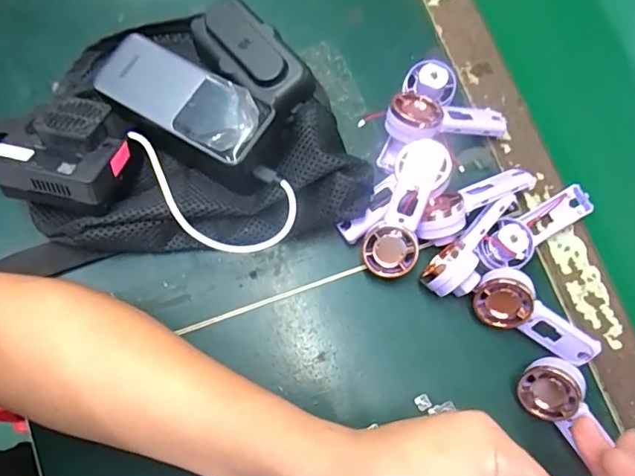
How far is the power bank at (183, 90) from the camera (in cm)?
34.7
